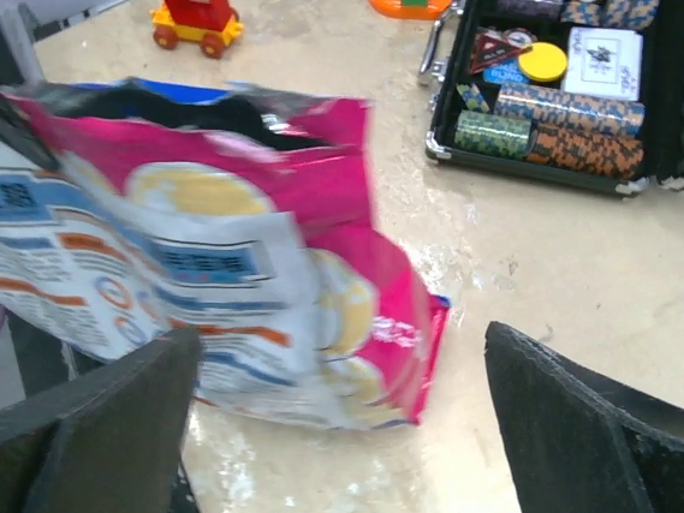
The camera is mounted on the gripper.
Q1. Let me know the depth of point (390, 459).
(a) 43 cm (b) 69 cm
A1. a

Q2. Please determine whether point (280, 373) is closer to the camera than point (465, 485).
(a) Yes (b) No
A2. a

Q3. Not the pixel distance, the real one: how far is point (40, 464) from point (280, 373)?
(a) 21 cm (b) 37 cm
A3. a

